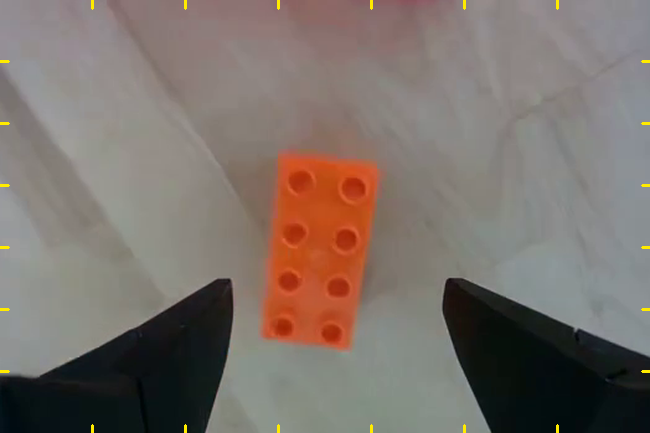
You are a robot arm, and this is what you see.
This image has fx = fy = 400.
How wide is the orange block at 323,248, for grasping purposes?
~0.031 m
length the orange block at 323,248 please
~0.063 m
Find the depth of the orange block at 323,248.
~0.129 m
